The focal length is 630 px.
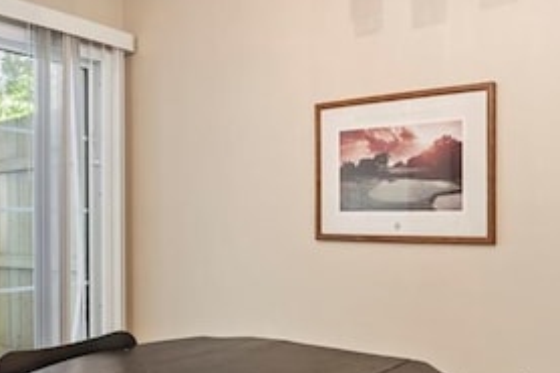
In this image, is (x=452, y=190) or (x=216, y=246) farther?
(x=216, y=246)

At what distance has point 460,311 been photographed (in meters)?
2.52

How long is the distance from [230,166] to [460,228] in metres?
1.25

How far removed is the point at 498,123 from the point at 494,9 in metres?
0.44

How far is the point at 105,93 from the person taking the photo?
3570mm

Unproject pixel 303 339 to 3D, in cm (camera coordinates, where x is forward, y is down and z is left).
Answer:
(297, 74, -11)

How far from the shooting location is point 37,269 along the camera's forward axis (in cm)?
310

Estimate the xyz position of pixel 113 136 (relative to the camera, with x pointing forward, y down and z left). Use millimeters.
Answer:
(3571, -279, 948)

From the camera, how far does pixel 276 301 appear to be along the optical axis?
3.06 metres

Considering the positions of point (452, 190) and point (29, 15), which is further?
point (29, 15)

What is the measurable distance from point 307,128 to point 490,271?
106 centimetres

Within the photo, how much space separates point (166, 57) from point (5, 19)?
2.77ft

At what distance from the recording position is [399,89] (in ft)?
8.93

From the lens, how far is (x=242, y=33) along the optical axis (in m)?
3.23

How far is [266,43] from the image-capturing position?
3145mm

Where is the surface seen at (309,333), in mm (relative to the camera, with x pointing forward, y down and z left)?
(2947, 702, -136)

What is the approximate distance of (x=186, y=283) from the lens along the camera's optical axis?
3406 mm

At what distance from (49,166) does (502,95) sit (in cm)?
215

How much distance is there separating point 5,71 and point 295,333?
1.97 m

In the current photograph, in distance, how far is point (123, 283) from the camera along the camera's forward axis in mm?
3529

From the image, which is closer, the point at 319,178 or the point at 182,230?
the point at 319,178
